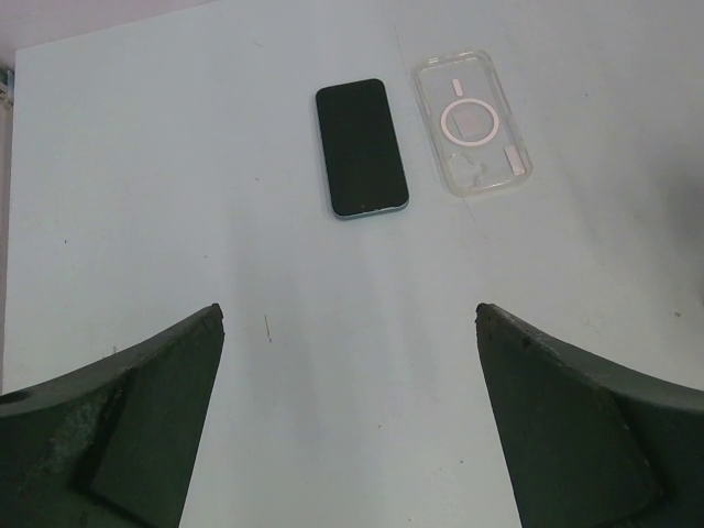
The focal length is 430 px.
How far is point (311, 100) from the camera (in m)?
0.435
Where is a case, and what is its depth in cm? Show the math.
Position in the image: (482, 156)
Edge pixels: (431, 137), (508, 108)
Size in pixels = sqrt((508 - 431)^2 + (137 - 108)^2) = 82 px
Physical size: about 8.0 cm
Depth = focal length * physical size / size in pixels = 430 * 8.0 / 82 = 42.0 cm
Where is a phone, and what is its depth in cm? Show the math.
Position in the image: (360, 145)
Edge pixels: (325, 155), (397, 142)
Size in pixels = sqrt((397 - 325)^2 + (155 - 142)^2) = 73 px
Physical size: about 6.9 cm
Depth = focal length * physical size / size in pixels = 430 * 6.9 / 73 = 40.6 cm
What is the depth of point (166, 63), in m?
0.467
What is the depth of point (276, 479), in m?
0.333
